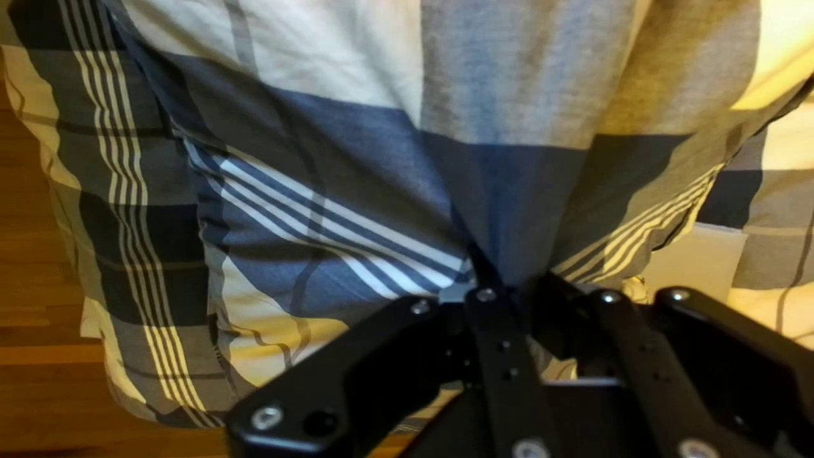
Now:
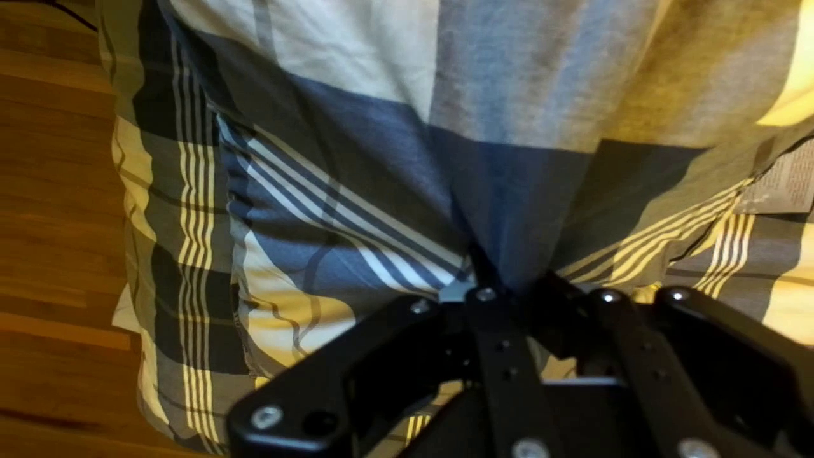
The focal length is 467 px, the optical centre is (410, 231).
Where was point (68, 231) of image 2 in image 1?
[11, 244]
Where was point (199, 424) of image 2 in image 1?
[178, 393]
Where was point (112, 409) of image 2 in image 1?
[102, 428]
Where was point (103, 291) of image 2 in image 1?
[64, 302]
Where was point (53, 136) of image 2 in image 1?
out of view
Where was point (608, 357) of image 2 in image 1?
on the gripper
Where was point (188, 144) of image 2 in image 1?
[88, 54]
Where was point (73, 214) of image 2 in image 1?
[11, 224]
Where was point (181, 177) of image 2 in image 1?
[90, 99]
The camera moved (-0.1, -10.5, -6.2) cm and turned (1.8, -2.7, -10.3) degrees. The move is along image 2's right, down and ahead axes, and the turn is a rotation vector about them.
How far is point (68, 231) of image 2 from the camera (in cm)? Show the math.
Match in image 1: (11, 244)
Lens distortion: small
Without the rotation = (11, 244) rotated by (-1.8, 2.7, 10.3) degrees = (51, 191)
Disparity in y = 191 - 231 = -40 px
Pixels from centre = 191 - 231 = -40 px
Depth = (focal length * move down - pixels from centre * move ahead) / disparity = (467 * (-10.5) - (-40) * (-6.2)) / (-40) = (-4903.5 - 248) / (-40) = -5151.5 / (-40) = 128.8 cm
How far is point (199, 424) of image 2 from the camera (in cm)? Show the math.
Match in image 1: (178, 393)
Lens distortion: small
Without the rotation = (178, 393) rotated by (-1.8, 2.7, 10.3) degrees = (177, 364)
Disparity in y = 364 - 424 = -60 px
Pixels from centre = 364 - 231 = 133 px
Depth = (focal length * move down - pixels from centre * move ahead) / disparity = (467 * (-10.5) - 133 * (-6.2)) / (-60) = (-4903.5 - (-824.6)) / (-60) = -4078.9 / (-60) = 68.0 cm
